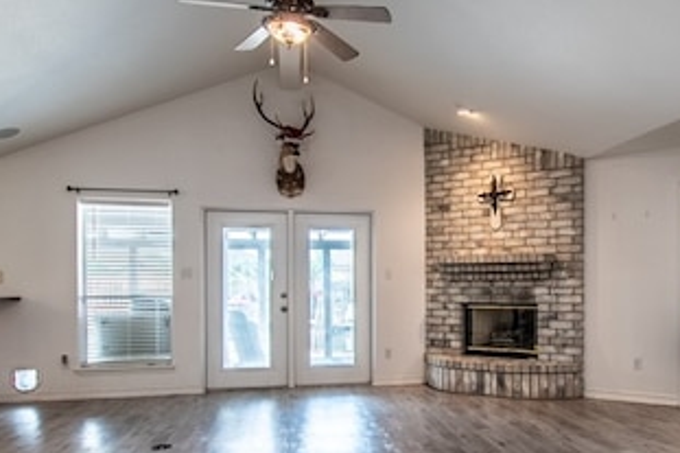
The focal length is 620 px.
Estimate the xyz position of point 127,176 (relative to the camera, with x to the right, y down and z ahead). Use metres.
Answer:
(-2.16, -0.47, 7.24)

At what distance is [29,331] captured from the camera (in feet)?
22.9

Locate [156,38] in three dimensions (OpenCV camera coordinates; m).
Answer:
(-1.40, -1.46, 5.61)

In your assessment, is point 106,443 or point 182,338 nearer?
point 106,443

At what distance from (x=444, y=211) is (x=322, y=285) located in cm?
167

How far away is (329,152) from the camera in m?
7.42

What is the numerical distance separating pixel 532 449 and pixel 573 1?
2948 millimetres

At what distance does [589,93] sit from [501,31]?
91 cm

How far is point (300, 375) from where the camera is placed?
7.22 m

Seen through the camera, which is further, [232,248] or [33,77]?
[232,248]

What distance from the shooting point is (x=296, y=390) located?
693cm

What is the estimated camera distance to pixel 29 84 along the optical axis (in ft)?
18.3

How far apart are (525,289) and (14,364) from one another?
17.6 ft

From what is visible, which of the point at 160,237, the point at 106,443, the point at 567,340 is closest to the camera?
the point at 106,443

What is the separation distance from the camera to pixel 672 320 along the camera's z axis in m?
5.51

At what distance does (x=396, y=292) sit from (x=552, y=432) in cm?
299

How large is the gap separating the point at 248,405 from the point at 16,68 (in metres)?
3.33

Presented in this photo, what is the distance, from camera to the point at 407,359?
7148mm

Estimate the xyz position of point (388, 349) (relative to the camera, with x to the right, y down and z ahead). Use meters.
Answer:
(0.59, 1.45, 7.16)

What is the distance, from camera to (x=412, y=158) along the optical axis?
7.45 meters

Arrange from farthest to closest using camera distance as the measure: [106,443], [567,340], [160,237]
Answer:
[160,237], [567,340], [106,443]

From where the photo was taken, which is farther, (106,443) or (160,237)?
(160,237)

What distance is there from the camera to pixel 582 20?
12.7 feet
